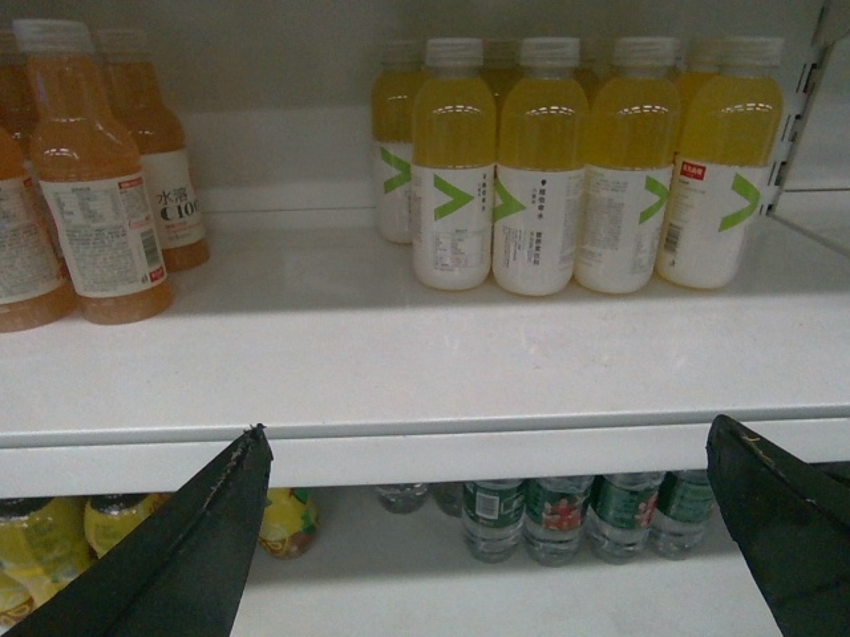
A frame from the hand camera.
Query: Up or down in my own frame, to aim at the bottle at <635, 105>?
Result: up
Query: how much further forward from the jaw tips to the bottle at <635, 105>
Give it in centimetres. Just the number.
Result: 31.9
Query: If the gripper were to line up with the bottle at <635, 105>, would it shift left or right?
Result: right
